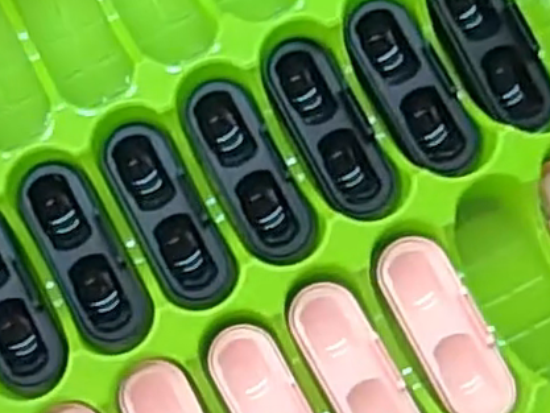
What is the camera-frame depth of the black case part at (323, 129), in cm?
28.6
